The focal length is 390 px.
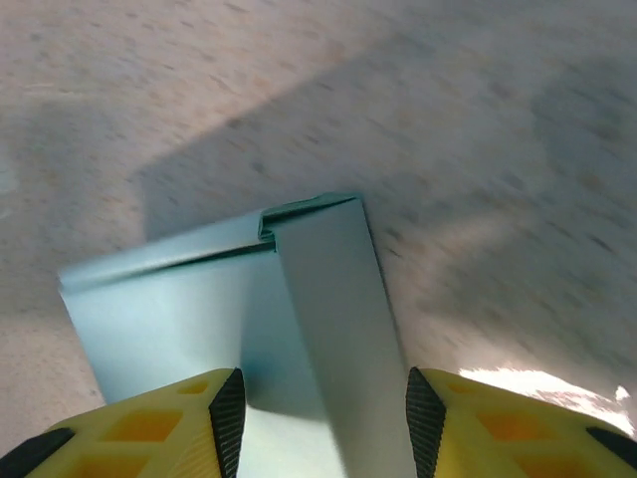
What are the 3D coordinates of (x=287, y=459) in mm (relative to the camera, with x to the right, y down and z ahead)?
(-8, 54, 97)

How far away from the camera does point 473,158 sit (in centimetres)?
9.3

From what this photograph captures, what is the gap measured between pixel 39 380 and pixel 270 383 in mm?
307

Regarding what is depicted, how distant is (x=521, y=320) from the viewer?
97 mm

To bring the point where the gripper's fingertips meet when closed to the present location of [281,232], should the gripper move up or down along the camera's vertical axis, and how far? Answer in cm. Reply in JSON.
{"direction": "up", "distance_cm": 3.7}

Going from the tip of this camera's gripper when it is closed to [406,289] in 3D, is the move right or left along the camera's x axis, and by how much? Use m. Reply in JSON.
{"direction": "right", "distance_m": 0.023}

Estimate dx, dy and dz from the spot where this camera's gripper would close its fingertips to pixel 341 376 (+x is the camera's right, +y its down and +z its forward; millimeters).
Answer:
(4, -3, 0)

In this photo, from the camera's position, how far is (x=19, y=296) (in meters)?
0.281

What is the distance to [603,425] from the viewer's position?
0.206ft

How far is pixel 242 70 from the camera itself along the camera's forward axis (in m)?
0.123

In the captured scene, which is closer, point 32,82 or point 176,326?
point 176,326

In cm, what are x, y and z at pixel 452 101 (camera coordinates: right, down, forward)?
(3.2, -3.4, 9.3)

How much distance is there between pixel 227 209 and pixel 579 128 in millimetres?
108

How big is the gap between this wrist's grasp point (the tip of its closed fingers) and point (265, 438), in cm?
2.2

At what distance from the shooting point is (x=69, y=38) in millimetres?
168

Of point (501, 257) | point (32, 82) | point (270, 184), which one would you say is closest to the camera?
point (501, 257)

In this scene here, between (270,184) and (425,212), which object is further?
(270,184)

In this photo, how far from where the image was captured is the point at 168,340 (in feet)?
0.356

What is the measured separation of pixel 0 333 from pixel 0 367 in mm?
51

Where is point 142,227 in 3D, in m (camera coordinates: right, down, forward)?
(-0.080, -0.007, 0.175)

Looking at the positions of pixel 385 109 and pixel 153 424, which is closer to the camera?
pixel 153 424

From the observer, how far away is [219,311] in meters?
0.095

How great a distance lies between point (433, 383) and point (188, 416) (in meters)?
0.047

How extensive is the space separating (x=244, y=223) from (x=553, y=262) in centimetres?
7.2

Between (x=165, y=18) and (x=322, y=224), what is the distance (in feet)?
0.331

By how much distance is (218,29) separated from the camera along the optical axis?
12.4 cm

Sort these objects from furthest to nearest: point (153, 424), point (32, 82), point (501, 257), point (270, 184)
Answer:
point (32, 82) > point (270, 184) > point (501, 257) > point (153, 424)
